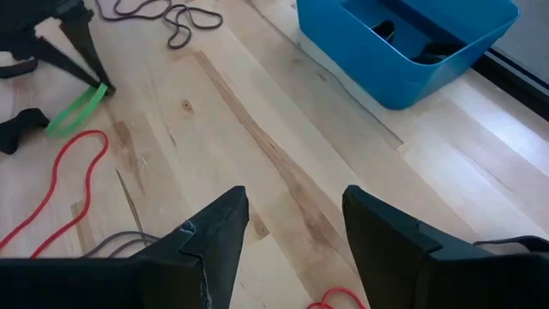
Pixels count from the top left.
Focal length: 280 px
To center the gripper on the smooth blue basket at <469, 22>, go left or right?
Confirmed: right.

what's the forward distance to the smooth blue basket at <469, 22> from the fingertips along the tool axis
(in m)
Approx. 0.205 meters.

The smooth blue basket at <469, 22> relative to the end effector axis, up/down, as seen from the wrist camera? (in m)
A correction of 0.079 meters up.

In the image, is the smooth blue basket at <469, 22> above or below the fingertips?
In the image, the smooth blue basket at <469, 22> is above the fingertips.

